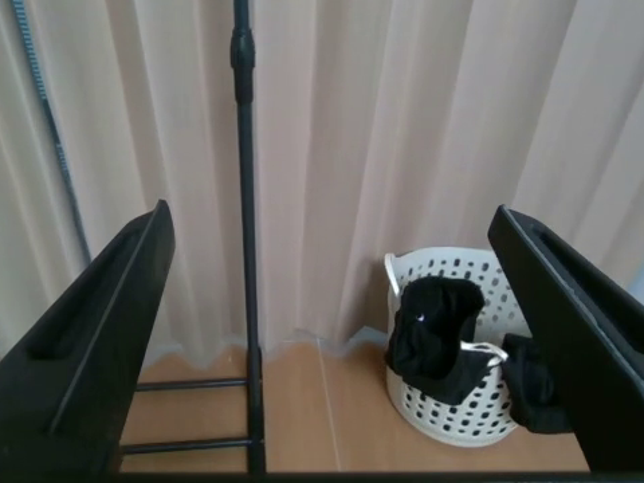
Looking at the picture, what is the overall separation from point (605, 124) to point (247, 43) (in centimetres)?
78.4

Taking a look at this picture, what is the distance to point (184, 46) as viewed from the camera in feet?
2.524

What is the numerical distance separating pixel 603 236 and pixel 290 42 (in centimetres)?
90.4

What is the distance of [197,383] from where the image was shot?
43.21 inches

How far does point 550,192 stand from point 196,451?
1001mm

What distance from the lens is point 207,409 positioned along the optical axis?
1.051 meters

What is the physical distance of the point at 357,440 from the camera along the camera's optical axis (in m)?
1.021

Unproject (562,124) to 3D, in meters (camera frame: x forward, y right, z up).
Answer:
(0.932, 0.499, 0.245)

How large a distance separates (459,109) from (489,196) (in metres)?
0.249

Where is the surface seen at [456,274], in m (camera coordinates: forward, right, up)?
(1.162, 0.349, -0.085)

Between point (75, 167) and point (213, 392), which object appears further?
point (213, 392)

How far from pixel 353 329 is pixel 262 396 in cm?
33.6

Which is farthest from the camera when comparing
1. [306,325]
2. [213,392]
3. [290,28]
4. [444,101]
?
[306,325]

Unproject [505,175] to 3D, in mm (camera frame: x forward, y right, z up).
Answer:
(1002, 409, 149)

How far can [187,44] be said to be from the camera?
0.771m

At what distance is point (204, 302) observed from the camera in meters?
1.077

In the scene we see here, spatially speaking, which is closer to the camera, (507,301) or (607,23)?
(607,23)

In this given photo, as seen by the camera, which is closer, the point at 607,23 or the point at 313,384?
the point at 607,23

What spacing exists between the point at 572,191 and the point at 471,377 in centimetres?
54.1

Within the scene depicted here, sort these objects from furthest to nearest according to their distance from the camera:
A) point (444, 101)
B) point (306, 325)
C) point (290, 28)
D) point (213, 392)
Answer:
point (306, 325) > point (213, 392) > point (444, 101) > point (290, 28)

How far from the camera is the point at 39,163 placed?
2.609ft

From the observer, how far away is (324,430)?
40.79 inches

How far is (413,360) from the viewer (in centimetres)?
82.2
